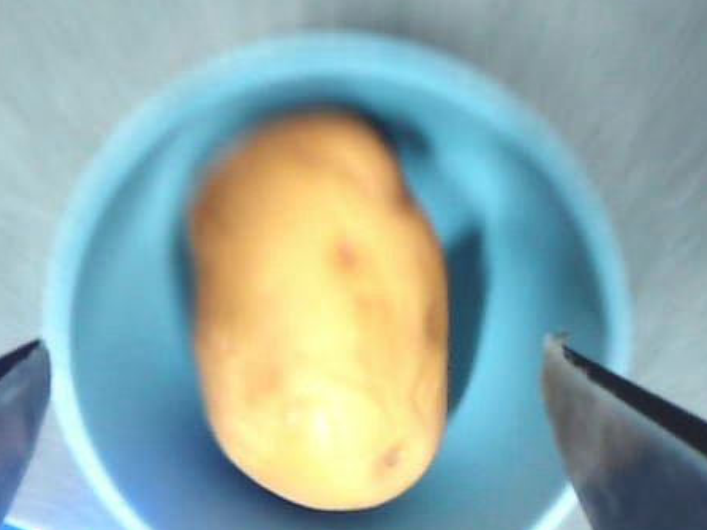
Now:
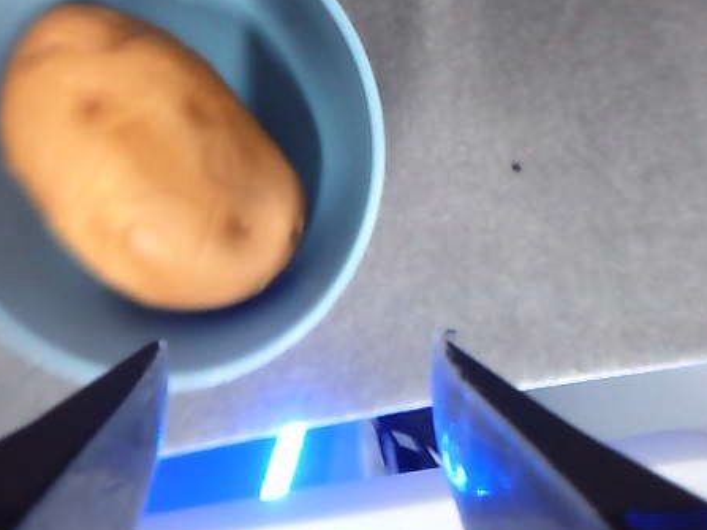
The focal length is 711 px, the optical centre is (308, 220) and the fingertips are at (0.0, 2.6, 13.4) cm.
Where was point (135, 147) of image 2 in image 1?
[368, 329]
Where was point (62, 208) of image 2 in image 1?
[241, 333]
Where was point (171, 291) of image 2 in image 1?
[284, 475]
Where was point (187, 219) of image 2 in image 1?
[368, 428]
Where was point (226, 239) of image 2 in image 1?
[383, 466]
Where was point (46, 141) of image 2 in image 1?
[279, 257]
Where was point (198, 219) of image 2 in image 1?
[377, 434]
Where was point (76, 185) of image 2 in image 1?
[282, 325]
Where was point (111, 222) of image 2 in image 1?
[289, 383]
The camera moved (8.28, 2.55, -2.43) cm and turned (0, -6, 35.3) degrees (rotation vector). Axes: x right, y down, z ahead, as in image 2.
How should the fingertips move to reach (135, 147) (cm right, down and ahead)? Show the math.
Same point in image 1: (368, 329)
Lens distortion: small
Corrected for the turn = (368, 329) rotated by (0, 6, -35.3) degrees = (493, 253)
Shift in x = 493 - 135 = 358 px
Pixels from centre = 493 - 308 = 185 px
Depth = (focal length · move right - pixels from centre · move ahead) / shift = (711 · 8.28 - 185 · (-2.43)) / 358 = (5887.08 - (-449.55)) / 358 = 6336.63 / 358 = 17.7 cm
Right of the camera = (x - centre x) · depth / focal length = (135 - 308) · 17.7 / 711 = -4.3 cm
Down from the camera = (y - centre y) · depth / focal length = (147 - 220) · 17.7 / 711 = -1.8 cm
From the fingertips = (right, down, depth) - fingertips = (-4.3, -1.8, 17.7) - (0.0, 2.6, 13.4) = (-4.3, -4.4, 4.3) cm
Would closing now pinch that exact spot? no
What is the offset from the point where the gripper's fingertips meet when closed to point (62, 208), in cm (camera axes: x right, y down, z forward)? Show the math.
Same point in image 1: (241, 333)
Lens distortion: small
Corrected for the turn = (241, 333) rotated by (0, 6, -35.3) degrees = (389, 329)
Shift in x = 389 - 62 = 327 px
Pixels from centre = 389 - 308 = 81 px
Depth = (focal length · move right - pixels from centre · move ahead) / shift = (711 · 8.28 - 81 · (-2.43)) / 327 = (5887.08 - (-196.83)) / 327 = 6083.91 / 327 = 18.6 cm
Right of the camera = (x - centre x) · depth / focal length = (62 - 308) · 18.6 / 711 = -6.4 cm
Down from the camera = (y - centre y) · depth / focal length = (208 - 220) · 18.6 / 711 = -0.3 cm
From the fingertips = (right, down, depth) - fingertips = (-6.4, -0.3, 18.6) - (0.0, 2.6, 13.4) = (-6.4, -2.9, 5.2) cm
Would closing now pinch that exact spot? no
